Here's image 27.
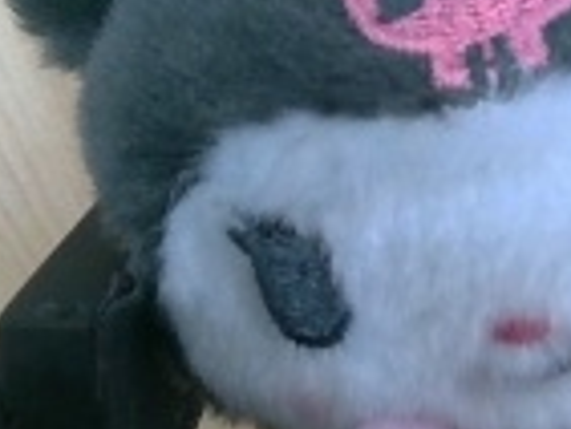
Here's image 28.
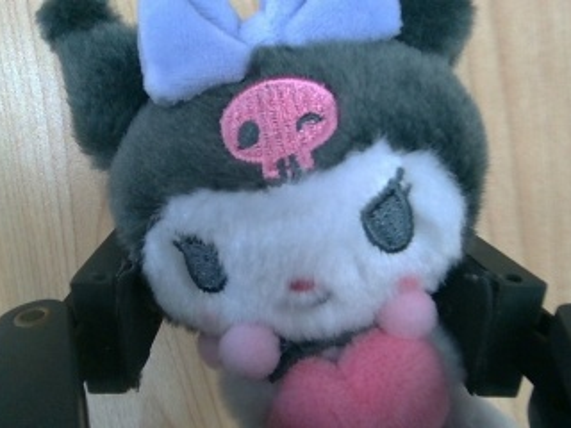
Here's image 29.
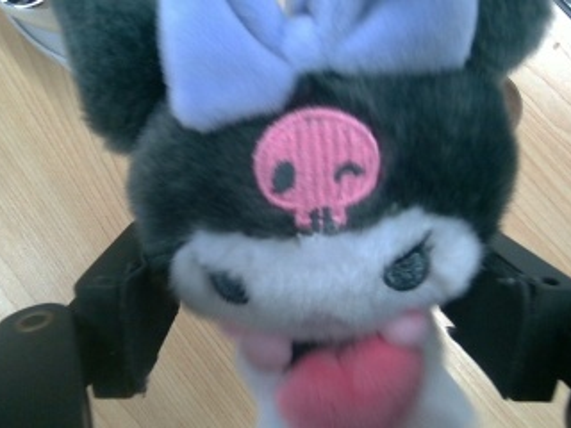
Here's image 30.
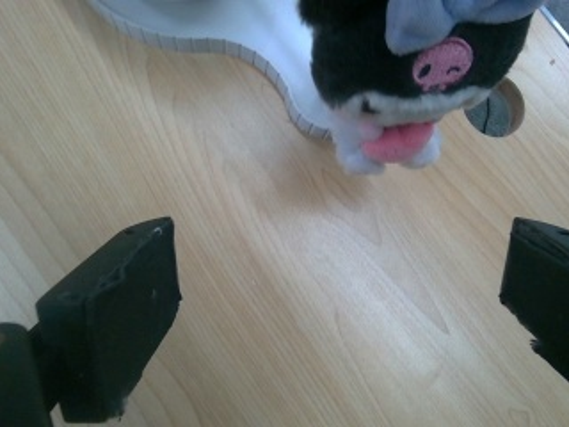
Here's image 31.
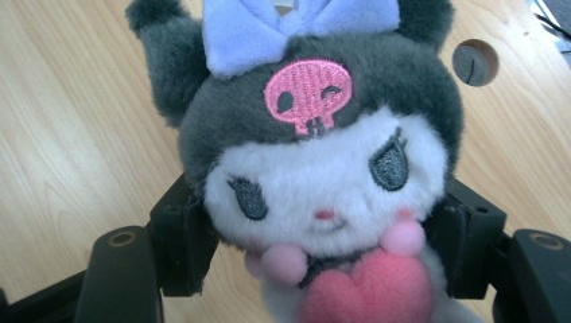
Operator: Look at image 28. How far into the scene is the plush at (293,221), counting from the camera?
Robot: Approx. 66 mm
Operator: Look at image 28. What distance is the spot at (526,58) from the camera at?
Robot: Approx. 133 mm
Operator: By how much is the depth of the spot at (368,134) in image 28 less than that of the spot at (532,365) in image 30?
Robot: 183 mm
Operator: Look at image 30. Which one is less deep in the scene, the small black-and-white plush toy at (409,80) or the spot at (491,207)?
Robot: The small black-and-white plush toy at (409,80)
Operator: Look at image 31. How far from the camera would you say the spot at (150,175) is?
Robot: Approx. 272 mm
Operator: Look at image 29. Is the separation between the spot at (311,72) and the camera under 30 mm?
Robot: Nope
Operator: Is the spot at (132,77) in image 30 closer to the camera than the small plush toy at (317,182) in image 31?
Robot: Nope
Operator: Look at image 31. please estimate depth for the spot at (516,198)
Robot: Approx. 290 mm
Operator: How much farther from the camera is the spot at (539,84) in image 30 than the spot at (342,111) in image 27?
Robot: 213 mm
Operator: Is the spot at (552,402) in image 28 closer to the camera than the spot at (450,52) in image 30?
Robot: Yep
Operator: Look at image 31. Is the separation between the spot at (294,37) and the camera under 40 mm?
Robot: Nope
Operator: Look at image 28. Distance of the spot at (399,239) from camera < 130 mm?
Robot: Yep
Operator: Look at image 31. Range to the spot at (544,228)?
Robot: Approx. 291 mm
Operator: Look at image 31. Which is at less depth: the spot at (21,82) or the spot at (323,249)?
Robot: The spot at (323,249)
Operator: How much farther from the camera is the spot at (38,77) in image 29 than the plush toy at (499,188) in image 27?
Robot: 169 mm
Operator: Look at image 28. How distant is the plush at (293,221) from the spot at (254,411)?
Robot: Approx. 38 mm
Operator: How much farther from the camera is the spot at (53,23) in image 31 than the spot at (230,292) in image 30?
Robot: 41 mm
